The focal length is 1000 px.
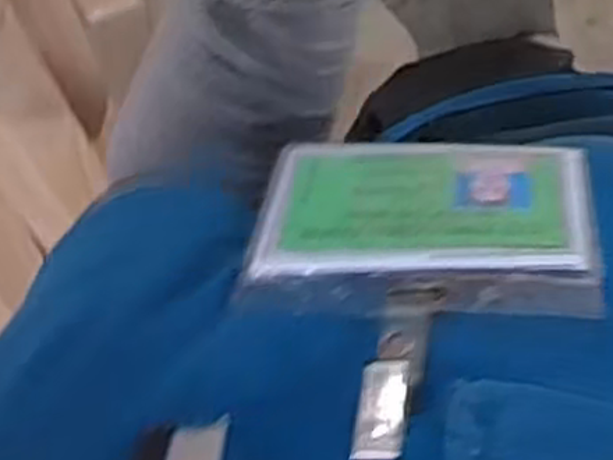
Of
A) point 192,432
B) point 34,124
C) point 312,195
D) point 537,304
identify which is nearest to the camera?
point 192,432

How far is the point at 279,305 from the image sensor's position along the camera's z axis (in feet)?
0.91

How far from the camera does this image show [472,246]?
28.2 cm

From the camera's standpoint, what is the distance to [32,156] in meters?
0.55

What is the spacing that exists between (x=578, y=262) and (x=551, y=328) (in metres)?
0.03

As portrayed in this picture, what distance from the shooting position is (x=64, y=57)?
71.2 centimetres

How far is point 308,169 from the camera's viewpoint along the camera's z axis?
32.8 centimetres

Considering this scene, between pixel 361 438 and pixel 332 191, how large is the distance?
4.03 inches

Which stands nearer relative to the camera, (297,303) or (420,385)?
(420,385)

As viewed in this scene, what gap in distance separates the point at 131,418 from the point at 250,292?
2.21 inches

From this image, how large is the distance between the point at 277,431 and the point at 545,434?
0.06 meters

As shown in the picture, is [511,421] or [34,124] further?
[34,124]

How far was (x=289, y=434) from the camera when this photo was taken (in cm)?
23.3

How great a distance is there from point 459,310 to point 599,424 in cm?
4.8

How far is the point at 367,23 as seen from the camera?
4.580 feet

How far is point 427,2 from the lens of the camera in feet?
4.56

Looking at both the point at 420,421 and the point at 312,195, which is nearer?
the point at 420,421

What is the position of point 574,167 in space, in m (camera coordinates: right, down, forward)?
(0.086, -0.020, 0.313)

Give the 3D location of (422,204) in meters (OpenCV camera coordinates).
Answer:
(0.035, -0.008, 0.305)

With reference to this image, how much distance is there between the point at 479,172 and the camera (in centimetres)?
31.4

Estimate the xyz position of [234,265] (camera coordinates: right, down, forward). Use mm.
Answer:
(-20, 10, 291)

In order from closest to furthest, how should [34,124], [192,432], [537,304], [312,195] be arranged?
[192,432] → [537,304] → [312,195] → [34,124]

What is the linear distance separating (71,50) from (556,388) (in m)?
0.55
